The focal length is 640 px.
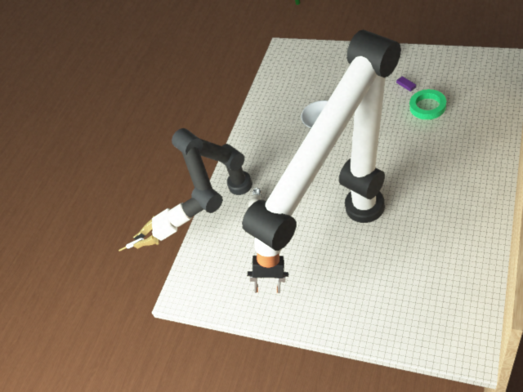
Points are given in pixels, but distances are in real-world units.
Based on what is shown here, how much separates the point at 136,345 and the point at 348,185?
1258mm

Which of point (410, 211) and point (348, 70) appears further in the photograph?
point (410, 211)

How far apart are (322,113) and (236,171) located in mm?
498

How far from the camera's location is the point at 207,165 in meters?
3.060

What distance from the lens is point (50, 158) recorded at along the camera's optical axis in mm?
3308

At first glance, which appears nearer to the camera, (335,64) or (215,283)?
(215,283)

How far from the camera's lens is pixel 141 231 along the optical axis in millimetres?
1782

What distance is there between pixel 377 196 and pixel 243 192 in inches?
16.14

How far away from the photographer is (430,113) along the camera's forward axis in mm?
1987

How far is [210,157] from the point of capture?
179.0 cm

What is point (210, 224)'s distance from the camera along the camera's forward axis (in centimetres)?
191.5

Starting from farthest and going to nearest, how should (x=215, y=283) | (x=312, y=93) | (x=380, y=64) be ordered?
(x=312, y=93) → (x=215, y=283) → (x=380, y=64)

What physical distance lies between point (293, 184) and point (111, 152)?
78.77 inches

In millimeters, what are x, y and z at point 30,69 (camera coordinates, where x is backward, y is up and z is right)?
(-3824, 765, -1389)

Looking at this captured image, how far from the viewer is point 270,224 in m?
1.419

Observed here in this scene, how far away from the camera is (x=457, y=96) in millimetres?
2039

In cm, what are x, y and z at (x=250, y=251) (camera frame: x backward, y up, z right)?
(-182.8, -15.9, -3.2)

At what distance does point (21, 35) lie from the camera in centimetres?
406.6

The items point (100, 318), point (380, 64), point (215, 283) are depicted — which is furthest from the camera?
point (100, 318)

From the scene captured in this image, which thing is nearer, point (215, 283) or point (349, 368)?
point (215, 283)

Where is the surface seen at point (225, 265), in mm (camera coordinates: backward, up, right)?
(-1814, -199, -101)

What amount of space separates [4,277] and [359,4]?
2359 mm

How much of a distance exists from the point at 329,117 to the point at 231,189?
1.911 feet
